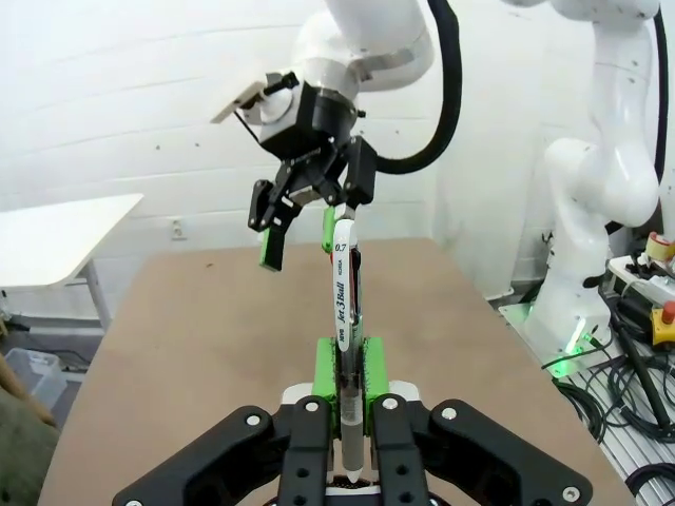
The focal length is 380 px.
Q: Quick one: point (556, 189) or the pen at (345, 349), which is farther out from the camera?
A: point (556, 189)
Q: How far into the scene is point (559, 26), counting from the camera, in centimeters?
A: 138.9 cm
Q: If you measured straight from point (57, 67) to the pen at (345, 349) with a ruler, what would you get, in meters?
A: 1.916 m
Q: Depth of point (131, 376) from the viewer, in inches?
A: 16.3 in
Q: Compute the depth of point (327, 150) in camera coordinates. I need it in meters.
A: 0.348 m
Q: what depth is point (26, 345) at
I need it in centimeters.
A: 167.7 cm
